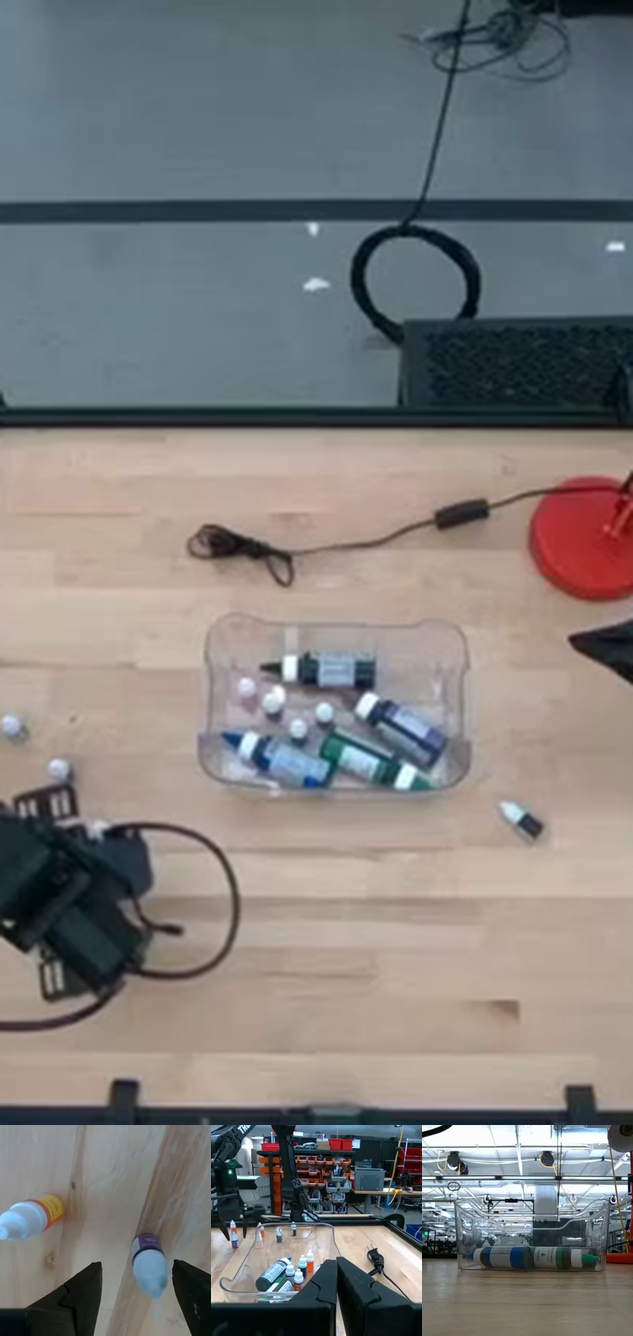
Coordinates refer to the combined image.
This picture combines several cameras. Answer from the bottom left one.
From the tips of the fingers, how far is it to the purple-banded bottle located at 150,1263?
The gap is 1.1 cm.

